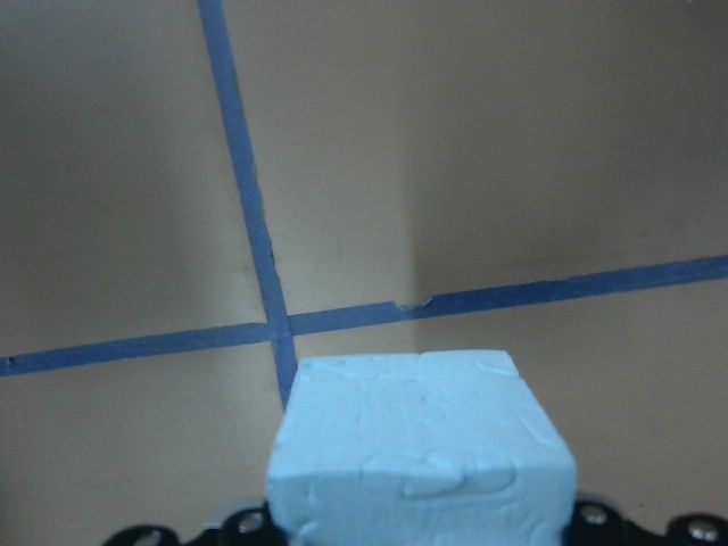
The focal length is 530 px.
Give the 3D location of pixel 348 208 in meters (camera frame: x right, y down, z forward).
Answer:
(-0.010, -0.026, 0.225)

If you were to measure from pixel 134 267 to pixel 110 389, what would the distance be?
6.4 cm

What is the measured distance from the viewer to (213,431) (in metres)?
0.26

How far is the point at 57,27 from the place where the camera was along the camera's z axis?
221 mm

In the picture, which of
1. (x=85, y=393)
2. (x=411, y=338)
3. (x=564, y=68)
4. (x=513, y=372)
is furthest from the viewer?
(x=85, y=393)

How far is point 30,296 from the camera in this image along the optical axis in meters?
0.25

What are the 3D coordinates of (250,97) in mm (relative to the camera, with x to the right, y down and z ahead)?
(-50, -72, 219)

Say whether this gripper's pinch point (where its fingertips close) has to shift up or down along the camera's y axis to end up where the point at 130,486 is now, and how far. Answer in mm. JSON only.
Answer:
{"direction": "down", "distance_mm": 51}

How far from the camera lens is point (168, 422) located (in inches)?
10.13

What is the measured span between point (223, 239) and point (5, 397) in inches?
5.73

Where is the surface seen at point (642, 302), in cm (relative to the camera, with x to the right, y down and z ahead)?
(11.4, 1.4, 22.1)

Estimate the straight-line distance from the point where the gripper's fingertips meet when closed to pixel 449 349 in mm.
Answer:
83

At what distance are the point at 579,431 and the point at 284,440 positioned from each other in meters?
0.17

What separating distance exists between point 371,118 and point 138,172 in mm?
105

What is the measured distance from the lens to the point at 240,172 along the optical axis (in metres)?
0.23

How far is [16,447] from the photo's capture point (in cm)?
27.0

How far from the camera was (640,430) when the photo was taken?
234mm

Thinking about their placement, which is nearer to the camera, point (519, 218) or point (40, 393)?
point (519, 218)

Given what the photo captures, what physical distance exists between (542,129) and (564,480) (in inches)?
5.80

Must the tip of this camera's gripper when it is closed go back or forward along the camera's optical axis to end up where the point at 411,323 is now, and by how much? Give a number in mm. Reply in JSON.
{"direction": "forward", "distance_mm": 74}

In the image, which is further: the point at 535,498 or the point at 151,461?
the point at 151,461

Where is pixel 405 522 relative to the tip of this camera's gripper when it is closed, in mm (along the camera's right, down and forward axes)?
(-4, -8, -51)

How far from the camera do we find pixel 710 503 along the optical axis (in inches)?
9.40

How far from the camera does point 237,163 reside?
0.740 feet

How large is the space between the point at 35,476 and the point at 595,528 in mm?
283

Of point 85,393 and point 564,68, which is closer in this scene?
point 564,68

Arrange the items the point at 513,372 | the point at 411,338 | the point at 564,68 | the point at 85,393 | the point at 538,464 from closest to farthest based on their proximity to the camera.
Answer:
the point at 538,464
the point at 513,372
the point at 564,68
the point at 411,338
the point at 85,393
